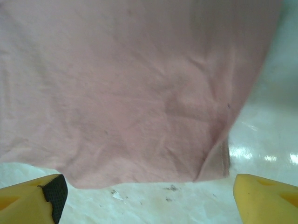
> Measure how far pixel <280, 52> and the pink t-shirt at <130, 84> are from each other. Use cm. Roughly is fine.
It comes to 11 cm.
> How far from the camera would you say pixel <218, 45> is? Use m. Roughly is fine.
Its depth is about 0.12 m.
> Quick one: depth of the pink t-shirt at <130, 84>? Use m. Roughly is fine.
Roughly 0.16 m from the viewpoint.
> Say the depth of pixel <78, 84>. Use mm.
It's roughly 191 mm from the lens.
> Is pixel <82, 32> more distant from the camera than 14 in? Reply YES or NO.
NO.
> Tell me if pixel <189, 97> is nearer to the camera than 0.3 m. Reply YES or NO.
YES.
